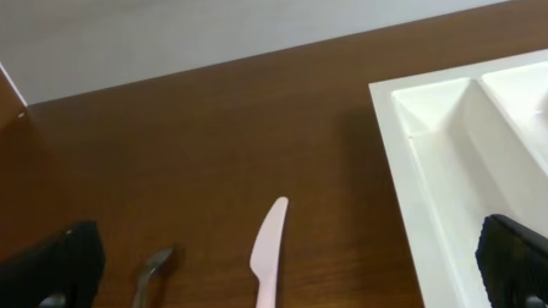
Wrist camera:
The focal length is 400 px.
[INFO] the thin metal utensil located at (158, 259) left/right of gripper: left
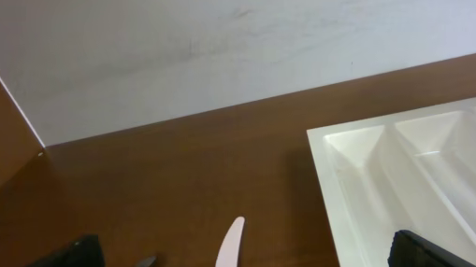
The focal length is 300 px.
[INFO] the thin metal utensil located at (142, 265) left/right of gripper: left
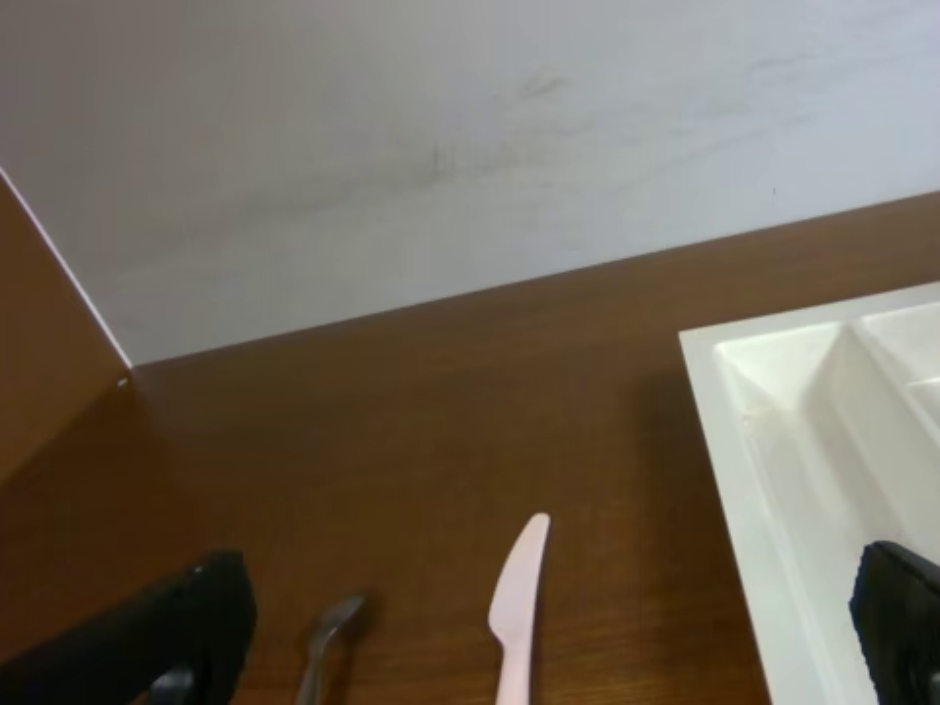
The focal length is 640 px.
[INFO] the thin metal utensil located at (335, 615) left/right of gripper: left
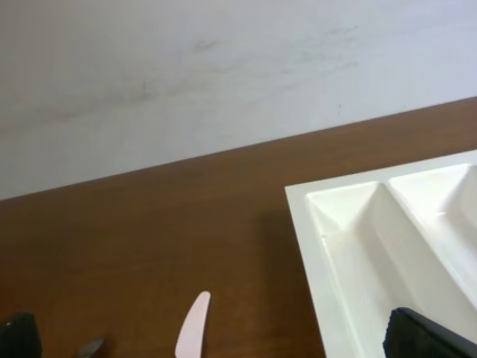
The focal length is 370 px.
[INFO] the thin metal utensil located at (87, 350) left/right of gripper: left
